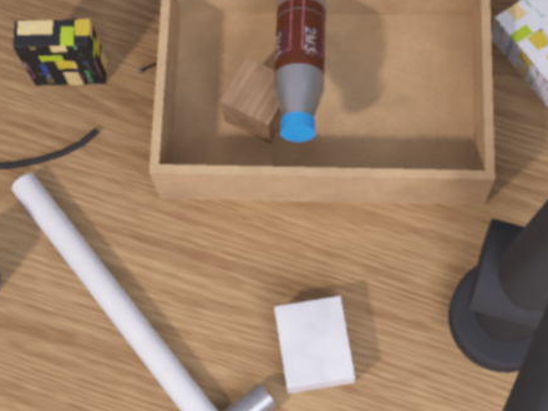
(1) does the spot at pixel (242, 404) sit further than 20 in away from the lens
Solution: yes
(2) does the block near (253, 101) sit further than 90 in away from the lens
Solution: no
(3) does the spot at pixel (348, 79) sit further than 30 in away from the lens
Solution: yes
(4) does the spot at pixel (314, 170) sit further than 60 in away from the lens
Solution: no
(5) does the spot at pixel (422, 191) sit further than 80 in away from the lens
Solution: no
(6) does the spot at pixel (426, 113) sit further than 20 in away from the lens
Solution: yes
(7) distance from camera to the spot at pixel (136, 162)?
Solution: 44.0 in
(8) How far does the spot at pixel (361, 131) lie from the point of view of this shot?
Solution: 43.9 in
